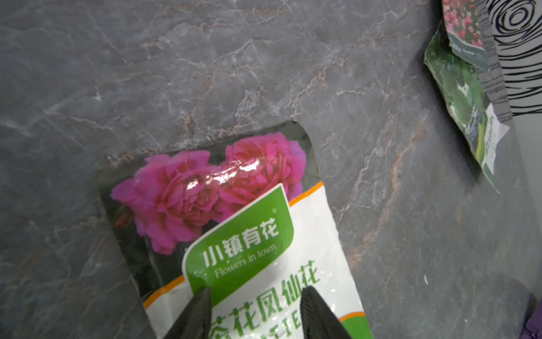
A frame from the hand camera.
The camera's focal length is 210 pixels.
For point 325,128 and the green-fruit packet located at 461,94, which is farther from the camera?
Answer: The green-fruit packet located at 461,94
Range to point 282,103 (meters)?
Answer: Approx. 0.130 m
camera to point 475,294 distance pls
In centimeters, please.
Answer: Approx. 24.1 cm
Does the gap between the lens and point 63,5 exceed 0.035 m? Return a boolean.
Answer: True
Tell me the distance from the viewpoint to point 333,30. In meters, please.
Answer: Approx. 0.161 m
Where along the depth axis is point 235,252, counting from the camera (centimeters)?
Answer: Approx. 10.0 cm
